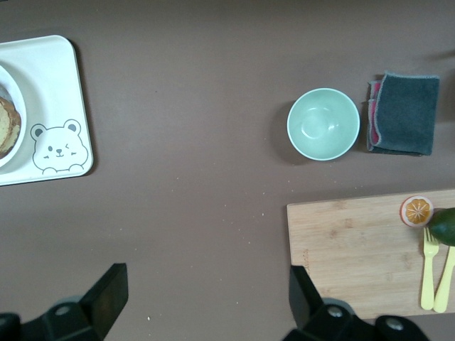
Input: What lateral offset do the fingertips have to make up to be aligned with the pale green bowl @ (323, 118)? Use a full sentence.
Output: With respect to the gripper tips, the lateral displacement of the pale green bowl @ (323, 118) is 183 mm to the right.
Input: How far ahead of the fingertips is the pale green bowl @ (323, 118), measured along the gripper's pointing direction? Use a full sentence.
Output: The along-axis distance from the fingertips to the pale green bowl @ (323, 118) works out to 346 mm.
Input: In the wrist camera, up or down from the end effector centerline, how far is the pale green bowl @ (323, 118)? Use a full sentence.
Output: On the wrist cam picture, the pale green bowl @ (323, 118) is away from where the fingers aim, vertically, by 116 mm up.
